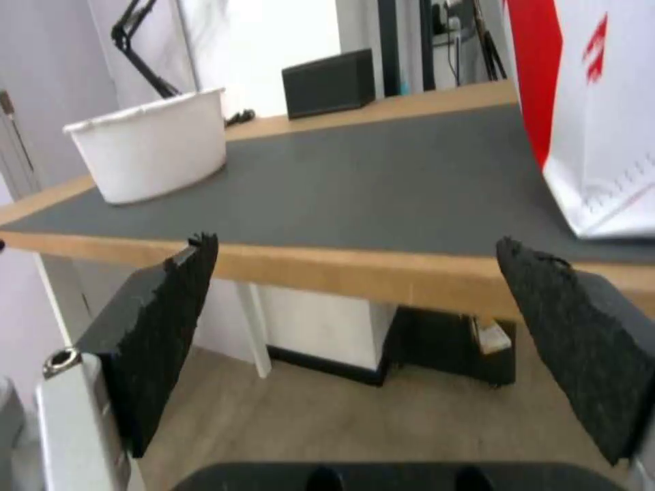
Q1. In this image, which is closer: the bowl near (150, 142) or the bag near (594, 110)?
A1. The bag.

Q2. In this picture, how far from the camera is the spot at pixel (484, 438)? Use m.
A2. 1.003 m.

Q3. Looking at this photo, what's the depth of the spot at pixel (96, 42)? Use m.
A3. 1.225 m.

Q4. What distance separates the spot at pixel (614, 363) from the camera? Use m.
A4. 0.076 m.

